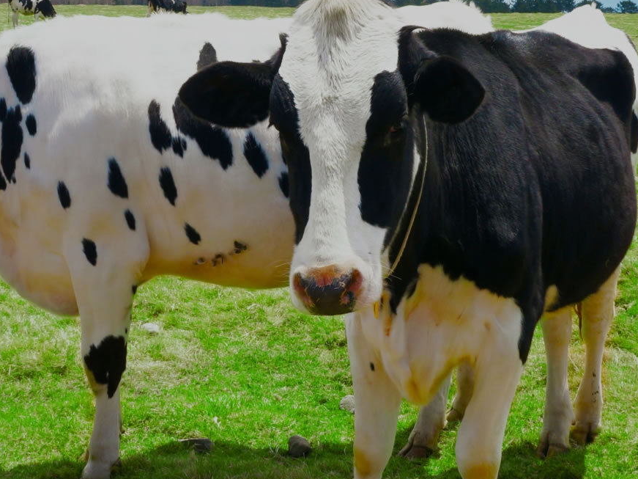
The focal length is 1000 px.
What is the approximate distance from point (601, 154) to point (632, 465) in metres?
1.97

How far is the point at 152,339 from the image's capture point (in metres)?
8.29

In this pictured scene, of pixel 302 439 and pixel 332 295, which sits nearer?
pixel 332 295

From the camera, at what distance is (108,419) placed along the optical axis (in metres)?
5.90

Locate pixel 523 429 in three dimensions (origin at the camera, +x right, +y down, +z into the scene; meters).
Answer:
(1.30, 1.21, 6.25)

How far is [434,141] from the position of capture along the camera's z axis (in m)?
3.90

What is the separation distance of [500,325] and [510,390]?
35 cm

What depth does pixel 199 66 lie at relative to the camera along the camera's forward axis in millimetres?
5696

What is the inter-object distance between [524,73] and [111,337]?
2.74 meters

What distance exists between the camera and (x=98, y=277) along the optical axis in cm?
566

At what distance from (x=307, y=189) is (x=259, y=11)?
167 ft

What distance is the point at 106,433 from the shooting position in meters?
5.89

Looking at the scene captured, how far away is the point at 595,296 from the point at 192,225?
2481 mm

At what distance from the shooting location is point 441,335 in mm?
4097

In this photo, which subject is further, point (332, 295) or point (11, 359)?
point (11, 359)

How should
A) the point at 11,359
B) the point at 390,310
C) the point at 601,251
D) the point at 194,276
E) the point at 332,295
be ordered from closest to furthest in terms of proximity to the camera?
the point at 332,295 → the point at 390,310 → the point at 601,251 → the point at 194,276 → the point at 11,359

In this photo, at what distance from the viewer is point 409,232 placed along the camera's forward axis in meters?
3.78

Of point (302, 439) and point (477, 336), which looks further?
point (302, 439)

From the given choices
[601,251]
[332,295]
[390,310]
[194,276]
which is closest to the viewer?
[332,295]

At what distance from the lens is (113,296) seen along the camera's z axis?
5.69 metres

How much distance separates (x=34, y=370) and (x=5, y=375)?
0.21m

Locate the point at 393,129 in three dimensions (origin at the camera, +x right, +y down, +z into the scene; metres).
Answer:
(0.26, -0.39, 3.49)

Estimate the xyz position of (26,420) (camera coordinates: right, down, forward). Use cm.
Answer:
(-193, 120, 678)
